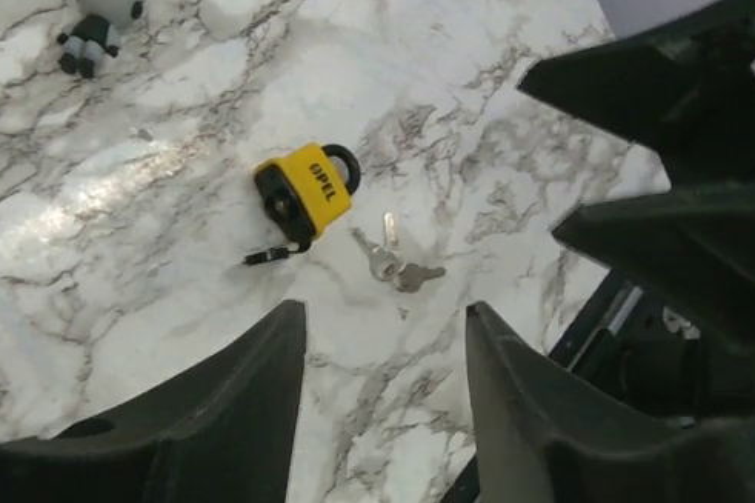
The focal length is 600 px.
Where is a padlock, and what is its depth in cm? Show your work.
Location: (308, 191)
Edge pixels: (298, 252), (310, 145)
Apparent size = √((310 - 298)² + (252 - 145)²) = 108 px
Actual size ≈ 5.9 cm
Depth = focal length · actual size / apparent size = 600 · 5.9 / 108 = 32.8 cm
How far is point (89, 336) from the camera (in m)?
0.270
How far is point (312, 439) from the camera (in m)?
0.330
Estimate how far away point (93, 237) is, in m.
0.279
